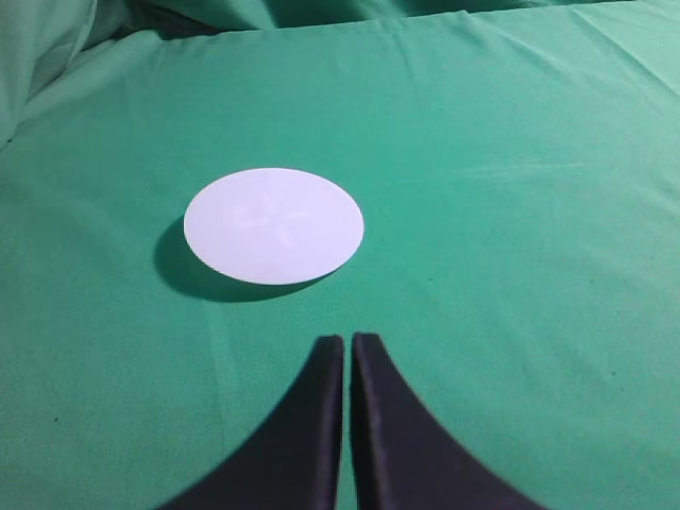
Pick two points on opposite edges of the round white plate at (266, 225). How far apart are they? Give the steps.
True size ≈ 11.7 cm
Edge pixels: (184, 226), (363, 226)
Size in pixels = 363 − 184 = 179 px
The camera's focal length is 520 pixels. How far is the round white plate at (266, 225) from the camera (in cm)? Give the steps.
Distance = focal length × true size / size in pixels = 520 × 11.7 / 179 = 34.0 cm
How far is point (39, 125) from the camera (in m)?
0.47
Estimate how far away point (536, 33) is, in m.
0.59
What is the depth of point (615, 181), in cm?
37.3
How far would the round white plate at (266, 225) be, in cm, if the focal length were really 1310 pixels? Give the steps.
Distance = focal length × true size / size in pixels = 1310 × 11.7 / 179 = 85.6 cm
